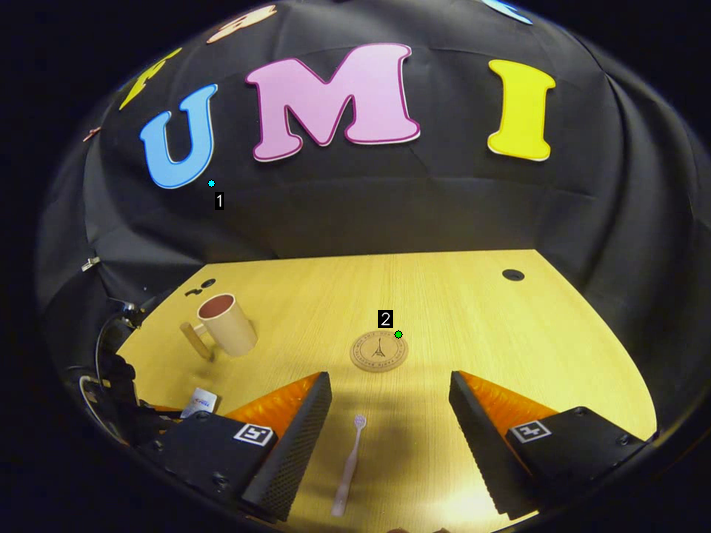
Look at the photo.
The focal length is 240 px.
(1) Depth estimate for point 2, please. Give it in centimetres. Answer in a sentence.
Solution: The distance from the camera to point 2 comes out to 36.6 cm.
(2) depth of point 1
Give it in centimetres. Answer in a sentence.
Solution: Relative to the camera, point 1 sits at a depth of 51.1 cm.
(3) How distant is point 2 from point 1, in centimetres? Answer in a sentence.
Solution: The actual distance between point 1 and point 2 is close to 60.7 cm.
